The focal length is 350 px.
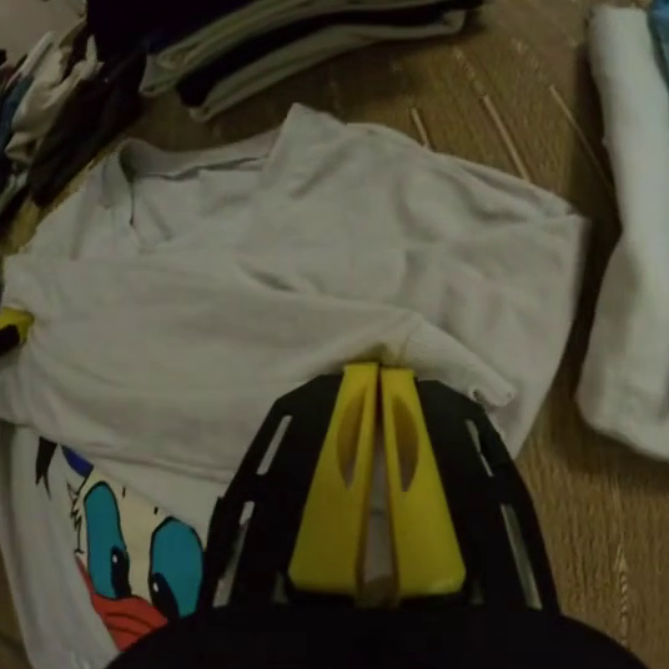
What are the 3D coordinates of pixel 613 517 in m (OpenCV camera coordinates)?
(0.166, 0.107, 0.147)

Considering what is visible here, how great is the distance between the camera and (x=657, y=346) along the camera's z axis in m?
0.113

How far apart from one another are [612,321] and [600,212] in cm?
10.3

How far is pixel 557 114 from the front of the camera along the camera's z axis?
0.210m

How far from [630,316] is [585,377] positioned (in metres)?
0.042

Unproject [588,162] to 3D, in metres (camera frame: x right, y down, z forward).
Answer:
(0.175, -0.132, 0.195)

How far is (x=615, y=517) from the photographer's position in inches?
5.75

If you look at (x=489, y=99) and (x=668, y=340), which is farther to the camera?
(x=489, y=99)

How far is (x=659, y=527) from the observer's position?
0.133 meters

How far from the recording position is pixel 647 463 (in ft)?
0.481

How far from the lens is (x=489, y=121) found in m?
0.226

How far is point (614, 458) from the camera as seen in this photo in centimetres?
15.5

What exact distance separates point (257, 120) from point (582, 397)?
1.120ft

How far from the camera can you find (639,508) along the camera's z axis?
0.142m

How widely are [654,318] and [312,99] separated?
311 millimetres

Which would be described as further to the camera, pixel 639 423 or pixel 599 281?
pixel 599 281

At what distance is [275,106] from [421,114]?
138mm

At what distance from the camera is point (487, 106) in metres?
0.230

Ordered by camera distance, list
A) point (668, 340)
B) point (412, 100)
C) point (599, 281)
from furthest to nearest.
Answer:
point (412, 100) > point (599, 281) > point (668, 340)

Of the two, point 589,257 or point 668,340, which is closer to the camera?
point 668,340

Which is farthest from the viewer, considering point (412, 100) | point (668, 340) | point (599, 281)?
point (412, 100)

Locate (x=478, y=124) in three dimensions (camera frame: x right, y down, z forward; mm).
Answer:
(102, -164, 229)

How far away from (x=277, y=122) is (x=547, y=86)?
23.3 centimetres
